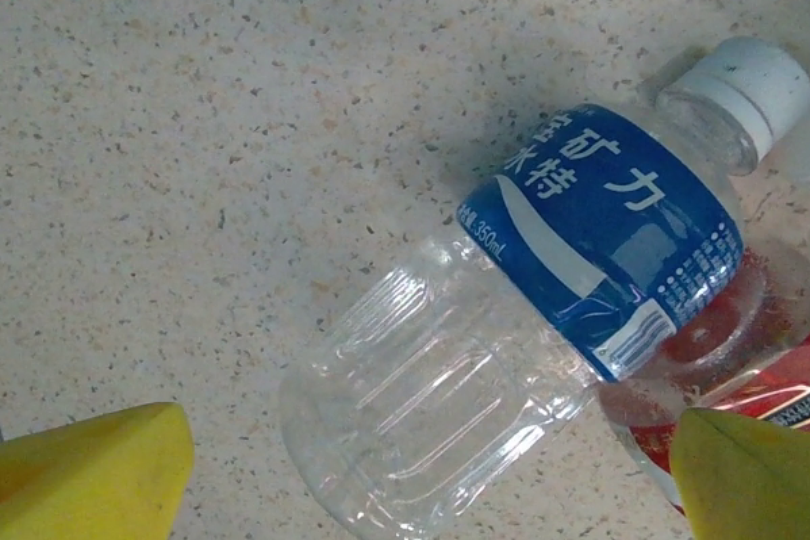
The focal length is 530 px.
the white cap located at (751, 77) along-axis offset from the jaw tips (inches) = 3.0
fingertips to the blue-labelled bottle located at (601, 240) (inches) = 2.3
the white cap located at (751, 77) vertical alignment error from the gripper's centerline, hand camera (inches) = up by 1.9
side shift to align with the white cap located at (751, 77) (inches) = right by 3.3
